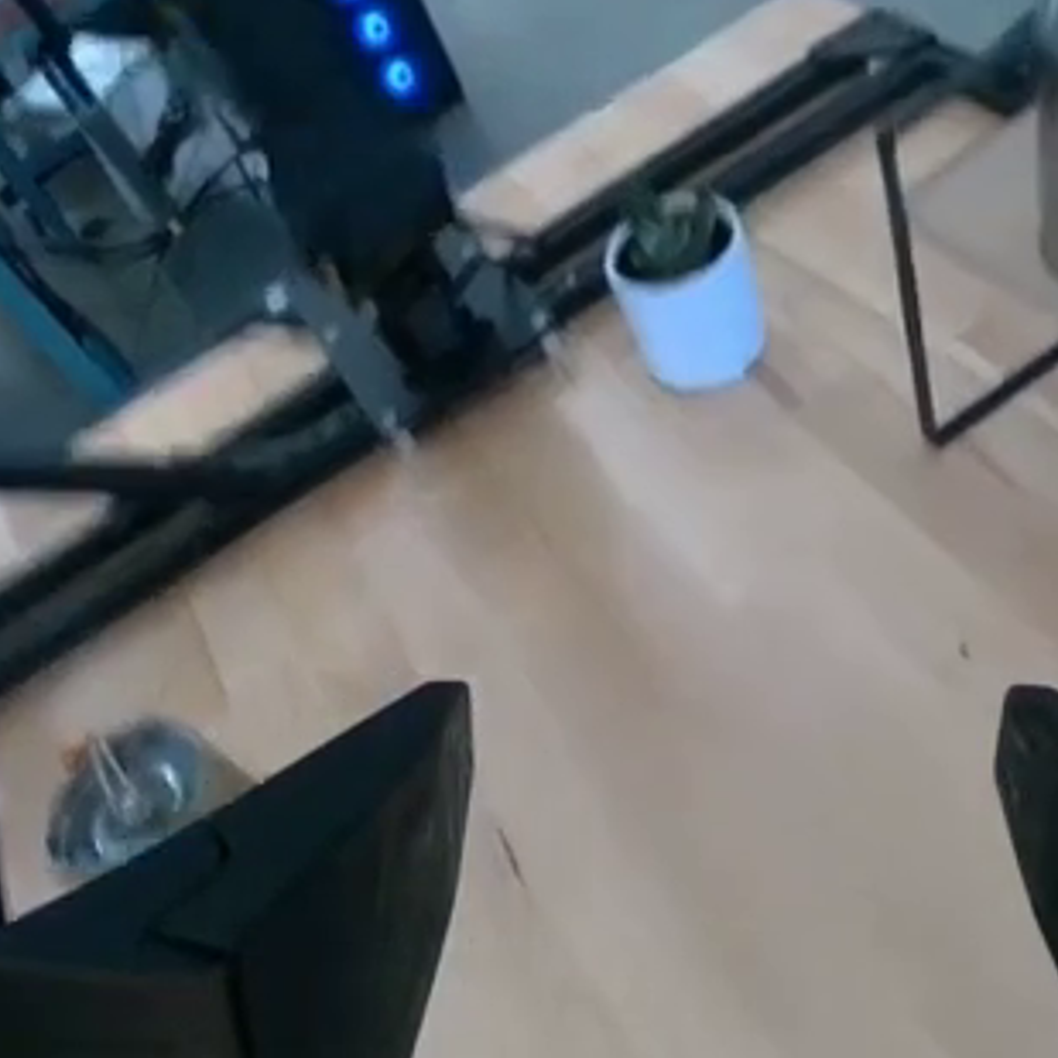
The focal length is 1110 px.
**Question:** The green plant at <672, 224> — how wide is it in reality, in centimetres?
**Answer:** about 5.3 cm

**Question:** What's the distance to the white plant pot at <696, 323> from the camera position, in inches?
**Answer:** about 23.1 in

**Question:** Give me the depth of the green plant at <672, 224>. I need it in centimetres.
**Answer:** about 58.8 cm

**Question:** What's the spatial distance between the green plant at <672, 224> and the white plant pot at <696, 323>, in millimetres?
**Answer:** about 54 mm

